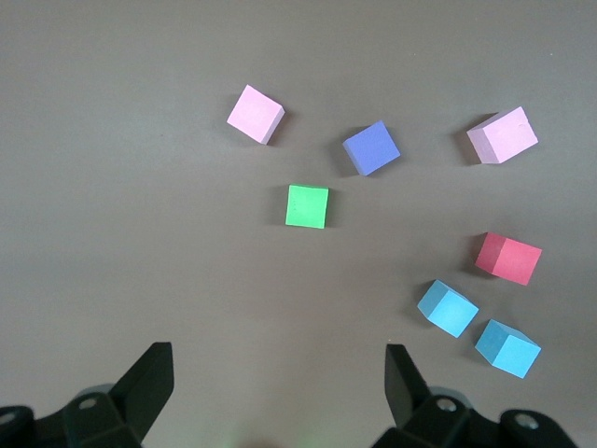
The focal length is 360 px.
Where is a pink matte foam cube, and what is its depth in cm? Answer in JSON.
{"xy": [256, 116], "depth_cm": 53.5}
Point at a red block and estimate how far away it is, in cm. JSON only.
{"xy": [508, 259], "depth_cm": 56.1}
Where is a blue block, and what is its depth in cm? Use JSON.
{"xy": [371, 148], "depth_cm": 53.8}
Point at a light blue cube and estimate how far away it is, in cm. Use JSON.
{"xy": [508, 350], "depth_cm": 57.7}
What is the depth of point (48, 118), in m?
0.601
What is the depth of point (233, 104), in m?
0.591
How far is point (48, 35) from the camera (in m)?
0.581
